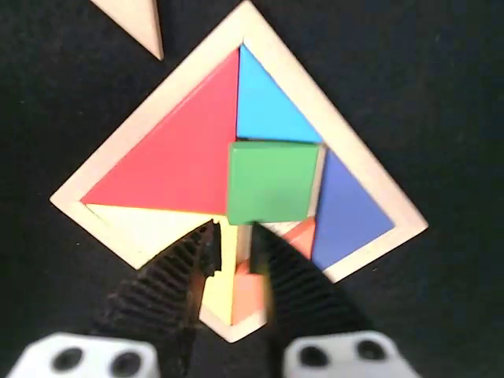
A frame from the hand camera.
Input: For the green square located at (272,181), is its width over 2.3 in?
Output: No.
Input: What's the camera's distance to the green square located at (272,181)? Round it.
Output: That's 15 cm.
